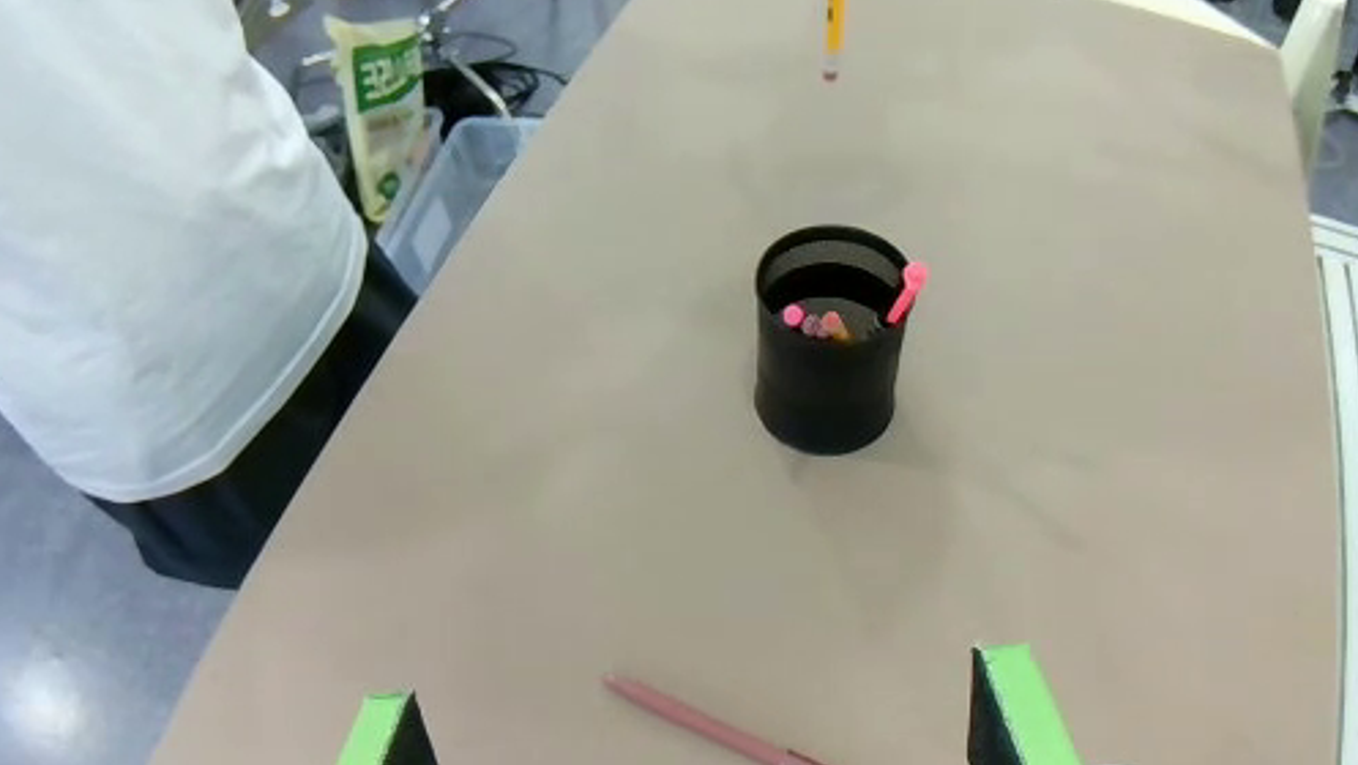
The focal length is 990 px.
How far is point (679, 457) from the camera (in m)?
0.56
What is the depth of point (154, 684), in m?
1.50
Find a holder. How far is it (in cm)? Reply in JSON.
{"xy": [829, 351], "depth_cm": 48.2}
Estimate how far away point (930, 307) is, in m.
0.62
